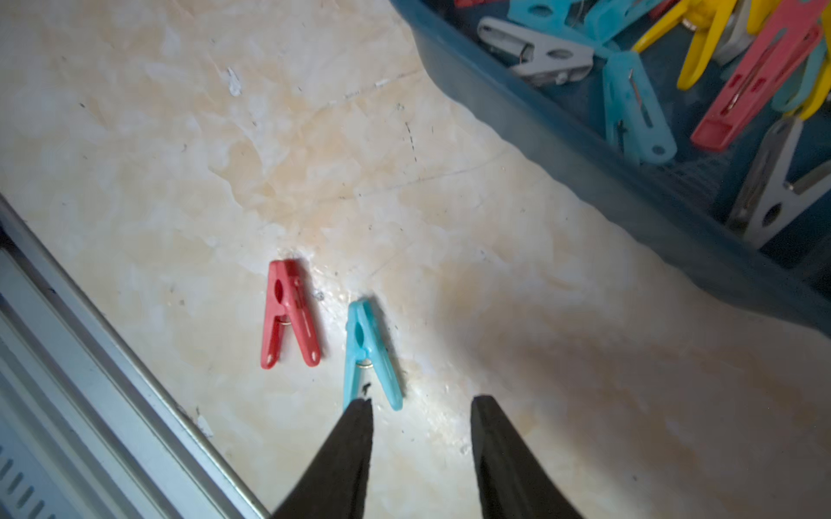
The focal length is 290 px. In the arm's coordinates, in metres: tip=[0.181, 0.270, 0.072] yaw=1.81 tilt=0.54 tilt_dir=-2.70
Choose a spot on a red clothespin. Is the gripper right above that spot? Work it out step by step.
Red clothespin: at (289, 315)
Spot straight below the gripper: (432, 365)
Error right in the image ≈ -0.074 m
Error up in the image ≈ 0.024 m
Image right, in the arm's axes = (cos(yaw), sin(yaw)) = (cos(1.81), sin(1.81)) = (-0.237, 0.972)
Image up, in the arm's axes = (-sin(yaw), cos(yaw)) = (-0.972, -0.237)
Move = error right × image right + error up × image up = -0.074 × (-0.237, 0.972) + 0.024 × (-0.972, -0.237) = (-0.006, -0.078) m
Target = tip + move = (0.181, 0.270) + (-0.006, -0.078) = (0.175, 0.192) m
Distance to move = √((-0.006)² + (-0.078)²) = 0.078 m
Lined up (within 0.02 m)? 0.078 ≥ 0.02, so no
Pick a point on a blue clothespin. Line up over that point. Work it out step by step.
Blue clothespin: at (369, 354)
Spot straight below the gripper: (432, 365)
Error right in the image ≈ -0.031 m
Error up in the image ≈ 0.007 m
Image right, in the arm's axes = (cos(yaw), sin(yaw)) = (cos(1.81), sin(1.81)) = (-0.237, 0.972)
Image up, in the arm's axes = (-sin(yaw), cos(yaw)) = (-0.972, -0.237)
Move = error right × image right + error up × image up = -0.031 × (-0.237, 0.972) + 0.007 × (-0.972, -0.237) = (0.001, -0.032) m
Target = tip + move = (0.181, 0.270) + (0.001, -0.032) = (0.182, 0.238) m
Distance to move = √(0.001² + (-0.032)²) = 0.032 m
Lined up already (within 0.02 m)? 0.032 ≥ 0.02, so no
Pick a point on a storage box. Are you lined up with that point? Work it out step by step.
Storage box: at (585, 148)
Spot straight below the gripper: (432, 365)
Error right in the image ≈ 0.048 m
Error up in the image ≈ 0.079 m
Image right, in the arm's axes = (cos(yaw), sin(yaw)) = (cos(1.81), sin(1.81)) = (-0.237, 0.972)
Image up, in the arm's axes = (-sin(yaw), cos(yaw)) = (-0.972, -0.237)
Move = error right × image right + error up × image up = 0.048 × (-0.237, 0.972) + 0.079 × (-0.972, -0.237) = (-0.088, 0.028) m
Target = tip + move = (0.181, 0.270) + (-0.088, 0.028) = (0.093, 0.298) m
Distance to move = √((-0.088)² + 0.028²) = 0.092 m
Lined up (within 0.02 m)? 0.092 ≥ 0.02, so no
